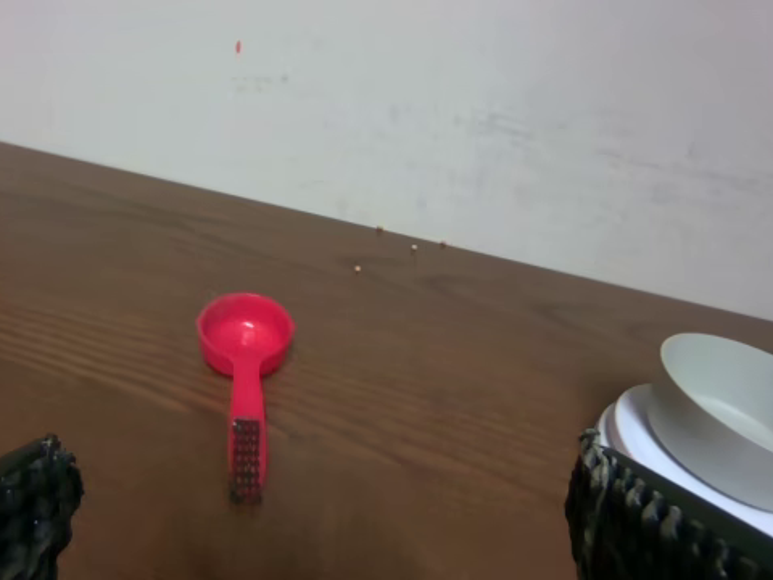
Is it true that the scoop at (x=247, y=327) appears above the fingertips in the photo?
yes
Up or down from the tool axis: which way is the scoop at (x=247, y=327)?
down
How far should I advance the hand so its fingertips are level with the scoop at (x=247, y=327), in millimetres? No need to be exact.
260
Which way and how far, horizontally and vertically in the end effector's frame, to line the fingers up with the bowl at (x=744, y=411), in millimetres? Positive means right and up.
(+282, -155)
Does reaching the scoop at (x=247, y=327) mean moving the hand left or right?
left
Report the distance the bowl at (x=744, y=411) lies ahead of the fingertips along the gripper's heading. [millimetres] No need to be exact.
208
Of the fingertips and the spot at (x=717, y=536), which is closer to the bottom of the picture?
the spot at (x=717, y=536)
